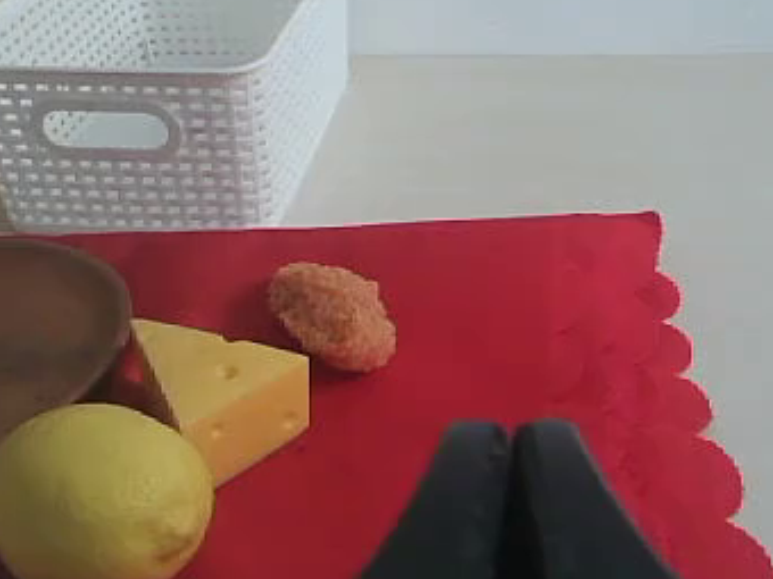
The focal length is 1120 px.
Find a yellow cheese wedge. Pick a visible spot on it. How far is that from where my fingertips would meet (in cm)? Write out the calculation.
Where the fingertips would meet: at (516, 505), depth ≈ 12.0 cm
Yellow cheese wedge: at (237, 396), depth ≈ 37.1 cm
Ahead = object depth − fingertip depth = 37.1 − 12.0 = 25.1 cm
Right of the fingertips ≈ -8.9 cm
Down from the fingertips ≈ 3.4 cm
Total distance = √(ahead² + right² + down²) = √(25.1² + (-8.9)² + 3.4²) = 26.8 cm
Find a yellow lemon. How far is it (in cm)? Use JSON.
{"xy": [101, 498], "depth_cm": 31.2}
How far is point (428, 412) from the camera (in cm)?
40.3
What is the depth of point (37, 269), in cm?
47.0
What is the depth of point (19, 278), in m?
0.468
